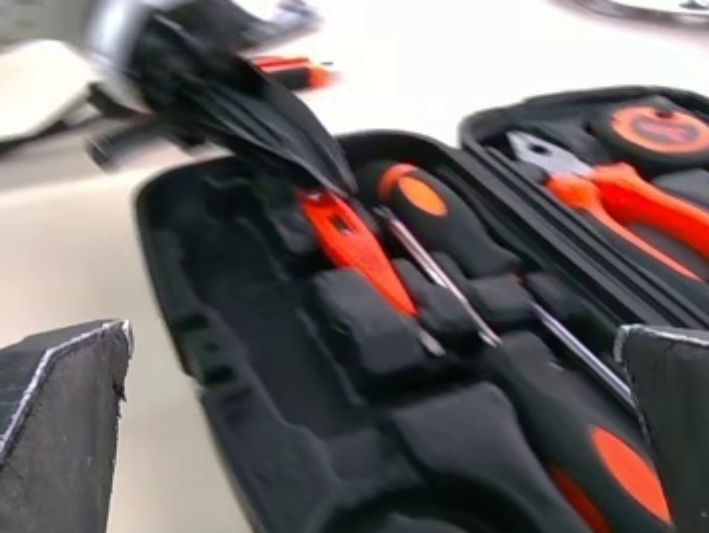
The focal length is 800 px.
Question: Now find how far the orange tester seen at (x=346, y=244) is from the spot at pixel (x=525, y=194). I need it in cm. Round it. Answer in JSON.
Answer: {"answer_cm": 8}

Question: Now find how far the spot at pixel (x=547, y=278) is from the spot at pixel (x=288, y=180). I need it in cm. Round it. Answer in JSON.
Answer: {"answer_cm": 11}

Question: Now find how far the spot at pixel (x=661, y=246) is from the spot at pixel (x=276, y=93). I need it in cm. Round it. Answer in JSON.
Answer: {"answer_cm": 16}

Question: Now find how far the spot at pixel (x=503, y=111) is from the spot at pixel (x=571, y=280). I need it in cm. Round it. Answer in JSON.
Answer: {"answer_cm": 13}

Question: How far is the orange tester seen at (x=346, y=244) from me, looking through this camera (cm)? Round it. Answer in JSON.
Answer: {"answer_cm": 29}

